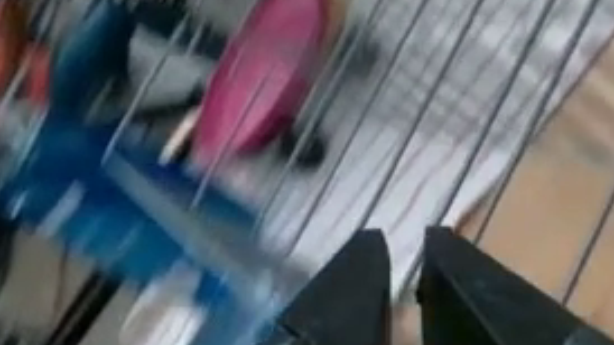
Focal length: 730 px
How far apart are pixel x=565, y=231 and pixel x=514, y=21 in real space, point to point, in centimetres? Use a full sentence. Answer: A string stretched from pixel x=565, y=231 to pixel x=514, y=21 would measure 16.7 centimeters.
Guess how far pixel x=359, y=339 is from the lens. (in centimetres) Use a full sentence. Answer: Pixel x=359, y=339 is at a depth of 6.9 centimeters.
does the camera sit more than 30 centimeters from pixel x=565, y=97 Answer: yes
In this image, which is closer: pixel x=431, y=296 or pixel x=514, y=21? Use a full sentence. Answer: Of pixel x=431, y=296 and pixel x=514, y=21, the shallower in depth is pixel x=431, y=296.
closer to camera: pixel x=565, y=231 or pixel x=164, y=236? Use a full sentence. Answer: Comparing how far pixel x=565, y=231 and pixel x=164, y=236 are from the camera, the nearer is pixel x=565, y=231.
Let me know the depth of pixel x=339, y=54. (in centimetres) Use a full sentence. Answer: Pixel x=339, y=54 lies at roughly 64.3 centimeters from the camera.
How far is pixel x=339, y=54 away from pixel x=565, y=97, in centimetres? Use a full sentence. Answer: A string stretched from pixel x=339, y=54 to pixel x=565, y=97 would measure 27.7 centimeters.
